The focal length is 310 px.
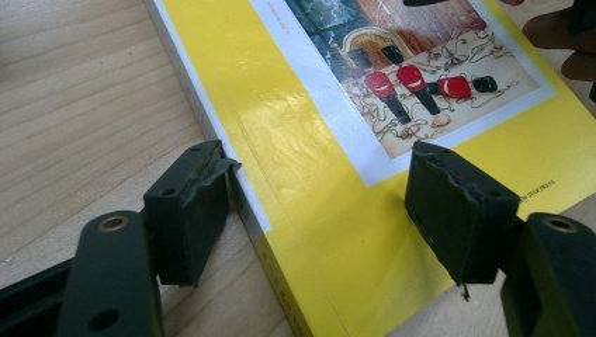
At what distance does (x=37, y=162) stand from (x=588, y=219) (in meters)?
0.228

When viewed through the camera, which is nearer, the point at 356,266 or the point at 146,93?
the point at 356,266

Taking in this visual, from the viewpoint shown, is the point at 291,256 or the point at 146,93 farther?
the point at 146,93

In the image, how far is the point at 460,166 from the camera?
79 millimetres

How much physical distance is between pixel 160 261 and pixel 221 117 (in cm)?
5.4

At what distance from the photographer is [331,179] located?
0.342 feet

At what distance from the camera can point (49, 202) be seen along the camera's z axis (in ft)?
0.301

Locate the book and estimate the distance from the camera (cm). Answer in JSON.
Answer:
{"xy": [295, 127], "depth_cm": 11.1}

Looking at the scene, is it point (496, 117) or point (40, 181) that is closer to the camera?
point (40, 181)

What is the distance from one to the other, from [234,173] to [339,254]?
0.041m

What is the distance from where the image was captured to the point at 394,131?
12.1 cm

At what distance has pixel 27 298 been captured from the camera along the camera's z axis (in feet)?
0.181

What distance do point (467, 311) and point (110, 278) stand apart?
0.370ft

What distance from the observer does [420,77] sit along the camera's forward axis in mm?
137

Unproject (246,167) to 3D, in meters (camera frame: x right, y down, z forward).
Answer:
(-0.016, 0.000, 0.098)

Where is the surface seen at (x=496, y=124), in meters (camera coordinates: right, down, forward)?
(0.083, -0.018, 0.126)

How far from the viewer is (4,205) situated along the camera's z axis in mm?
89

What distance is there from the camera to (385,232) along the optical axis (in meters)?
0.099
